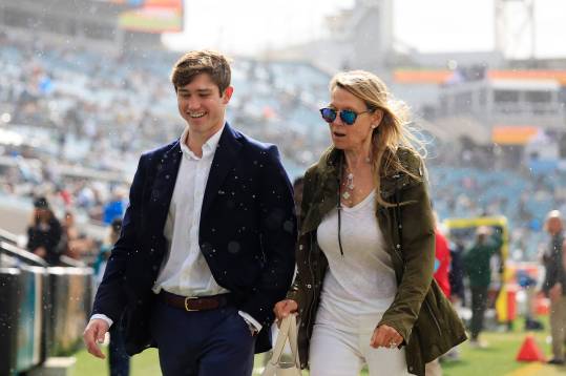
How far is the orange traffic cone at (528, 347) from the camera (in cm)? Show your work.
Endpoints: (515, 358), (544, 358)
True size ≈ 30.9 cm
Apparent size = 544 − 515 = 29 px
Focal length ≈ 1110 px
Distance from the camera = focal length × true size / apparent size = 1110 × 30.9 / 29 = 1182.7 cm
